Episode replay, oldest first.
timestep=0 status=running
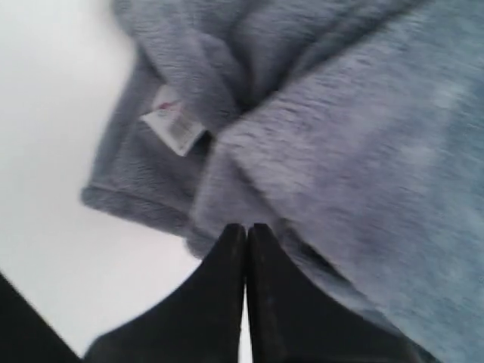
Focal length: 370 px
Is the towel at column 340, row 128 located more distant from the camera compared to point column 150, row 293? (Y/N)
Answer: N.
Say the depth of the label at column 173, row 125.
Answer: 227 mm.
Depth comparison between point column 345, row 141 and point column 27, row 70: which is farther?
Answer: Point column 27, row 70.
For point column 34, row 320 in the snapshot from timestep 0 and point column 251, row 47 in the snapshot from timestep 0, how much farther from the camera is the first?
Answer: 65 mm.
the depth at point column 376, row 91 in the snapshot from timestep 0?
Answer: 117 mm.
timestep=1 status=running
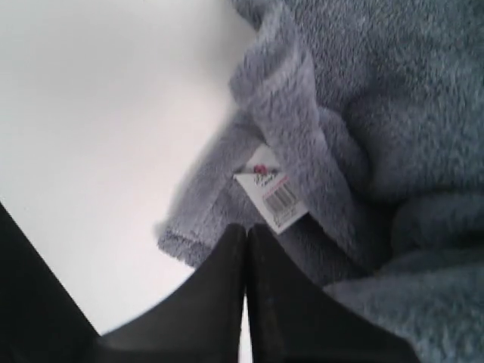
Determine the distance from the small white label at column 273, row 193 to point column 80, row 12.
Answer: 155 mm.
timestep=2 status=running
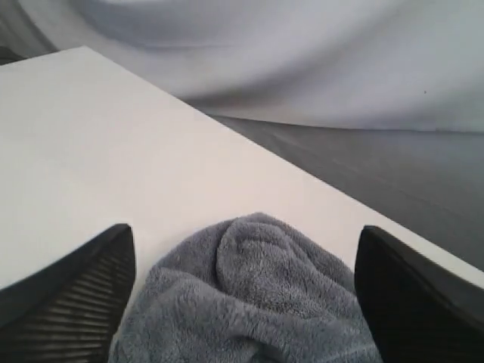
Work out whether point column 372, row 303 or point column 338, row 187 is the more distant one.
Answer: Point column 338, row 187.
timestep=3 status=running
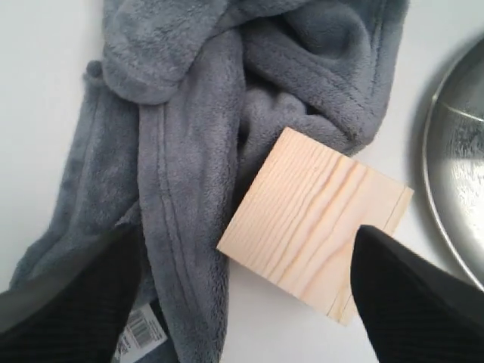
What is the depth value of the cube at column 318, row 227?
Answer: 204 mm.
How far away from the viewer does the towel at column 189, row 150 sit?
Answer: 252 mm.
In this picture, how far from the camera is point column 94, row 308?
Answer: 88 mm.
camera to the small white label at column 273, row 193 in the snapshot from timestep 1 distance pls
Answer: 203 mm.
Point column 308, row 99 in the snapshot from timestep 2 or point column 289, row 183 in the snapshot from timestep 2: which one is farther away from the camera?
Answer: Point column 308, row 99 in the snapshot from timestep 2.
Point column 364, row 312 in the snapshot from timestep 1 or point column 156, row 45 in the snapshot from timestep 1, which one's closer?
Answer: Point column 364, row 312 in the snapshot from timestep 1.
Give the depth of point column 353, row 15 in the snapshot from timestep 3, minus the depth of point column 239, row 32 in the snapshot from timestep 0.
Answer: 34 mm.
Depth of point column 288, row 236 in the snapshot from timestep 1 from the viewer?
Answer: 207 mm.
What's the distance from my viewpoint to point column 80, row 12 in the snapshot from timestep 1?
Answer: 222 mm.
